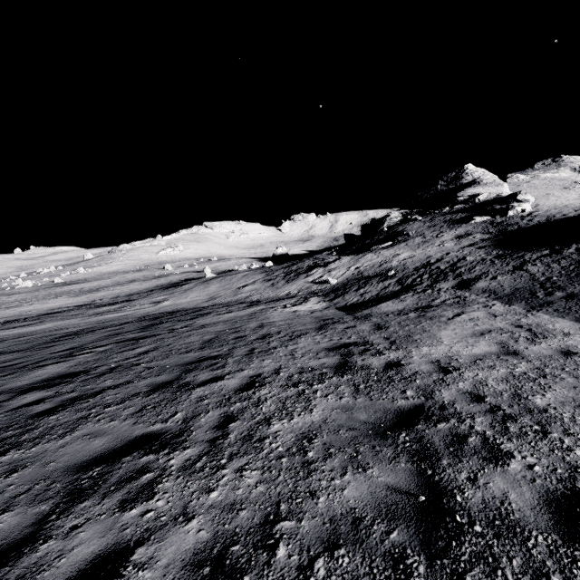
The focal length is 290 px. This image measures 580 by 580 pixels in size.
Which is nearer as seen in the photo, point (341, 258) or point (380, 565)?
point (380, 565)

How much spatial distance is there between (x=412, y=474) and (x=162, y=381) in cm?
581

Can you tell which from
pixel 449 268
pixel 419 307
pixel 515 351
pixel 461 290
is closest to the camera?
pixel 515 351

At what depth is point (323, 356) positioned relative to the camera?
300 inches

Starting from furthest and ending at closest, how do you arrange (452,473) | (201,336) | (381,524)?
(201,336) → (452,473) → (381,524)

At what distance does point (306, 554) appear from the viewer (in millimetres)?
2412

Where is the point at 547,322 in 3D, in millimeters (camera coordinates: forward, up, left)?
(9227, -1024, -8203)

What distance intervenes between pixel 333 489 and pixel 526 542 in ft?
5.33

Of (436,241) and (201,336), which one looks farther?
(436,241)

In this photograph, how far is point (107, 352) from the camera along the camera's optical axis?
34.7 feet

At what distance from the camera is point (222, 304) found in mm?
22906

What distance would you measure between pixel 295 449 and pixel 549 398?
4129 millimetres

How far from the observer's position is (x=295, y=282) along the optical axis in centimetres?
2616

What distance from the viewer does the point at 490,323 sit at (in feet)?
30.7

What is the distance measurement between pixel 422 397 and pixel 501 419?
3.73 feet

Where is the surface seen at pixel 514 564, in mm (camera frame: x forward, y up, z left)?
(2170, -2051, -1678)

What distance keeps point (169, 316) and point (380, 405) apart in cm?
1672

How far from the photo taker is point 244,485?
3.30 meters

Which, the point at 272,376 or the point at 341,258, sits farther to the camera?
the point at 341,258

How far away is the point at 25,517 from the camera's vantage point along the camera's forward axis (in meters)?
3.18

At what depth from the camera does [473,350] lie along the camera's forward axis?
288 inches

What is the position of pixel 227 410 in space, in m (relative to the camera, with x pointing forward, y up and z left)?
(5.10, -2.11, 1.09)

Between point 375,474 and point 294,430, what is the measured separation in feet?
4.57
